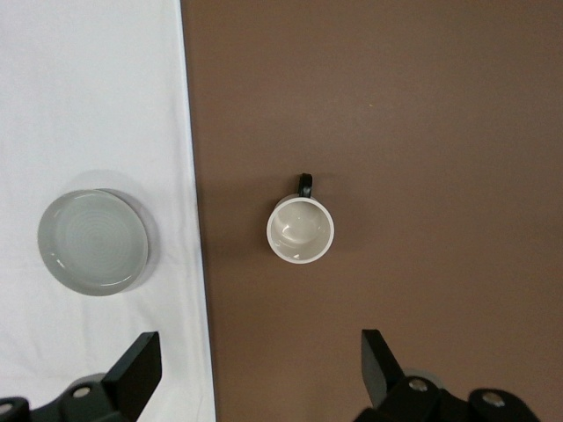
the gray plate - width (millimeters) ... 185
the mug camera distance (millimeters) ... 563
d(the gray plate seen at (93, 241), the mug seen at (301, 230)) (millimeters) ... 350
